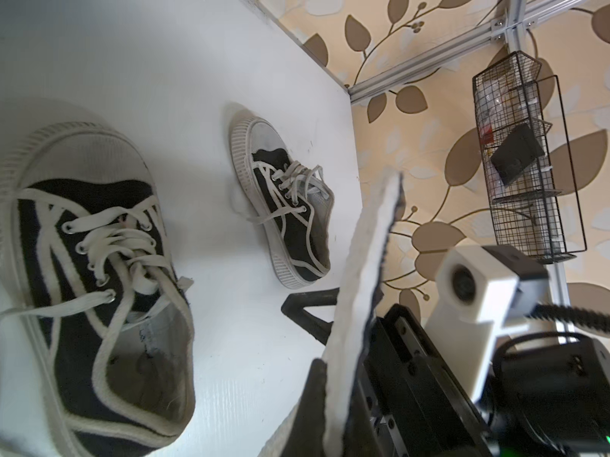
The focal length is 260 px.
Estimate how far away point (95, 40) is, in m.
0.234
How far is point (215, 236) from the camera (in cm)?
31.2
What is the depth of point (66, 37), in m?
0.217
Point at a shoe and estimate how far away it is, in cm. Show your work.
Location: (292, 198)
Edges: (256, 211), (323, 181)
Size in pixels = √((323 − 256)² + (211 − 181)²) = 73 px
True size ≈ 10.4 cm
Depth = focal length × true size ÷ size in pixels = 260 × 10.4 ÷ 73 = 37.0 cm
